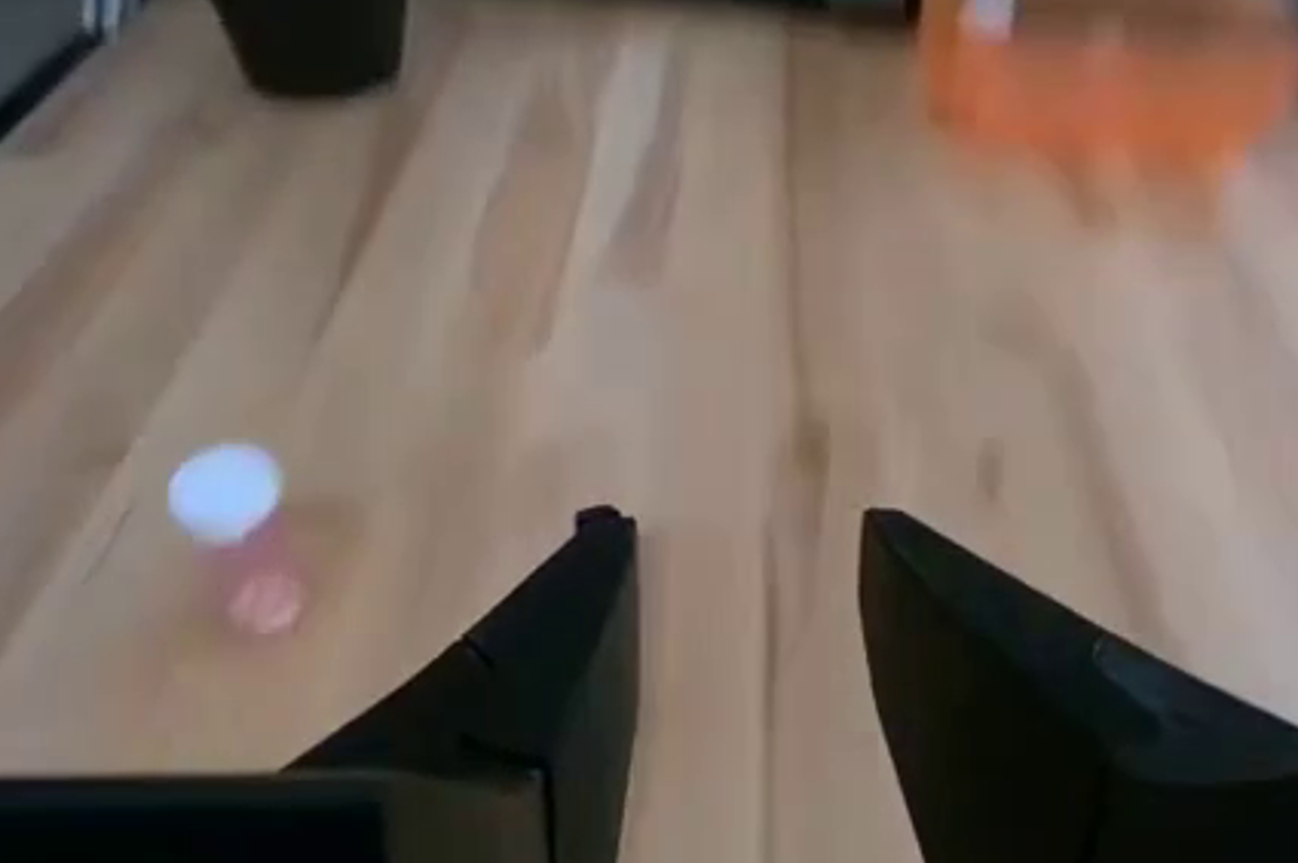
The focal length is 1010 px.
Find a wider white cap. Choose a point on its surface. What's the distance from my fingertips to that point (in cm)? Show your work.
Where the fingertips would meet: pixel (776, 562), depth ≈ 10.9 cm
Wider white cap: pixel (225, 494), depth ≈ 25.5 cm
Ahead = object depth - fingertip depth = 25.5 - 10.9 = 14.6 cm
Right of the fingertips ≈ -12.6 cm
Down from the fingertips ≈ 0.8 cm
Total distance = √(ahead² + right² + down²) = √(14.6² + (-12.6)² + 0.8²) = 19.3 cm
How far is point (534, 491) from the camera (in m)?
0.342
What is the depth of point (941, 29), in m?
0.541
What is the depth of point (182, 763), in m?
0.265
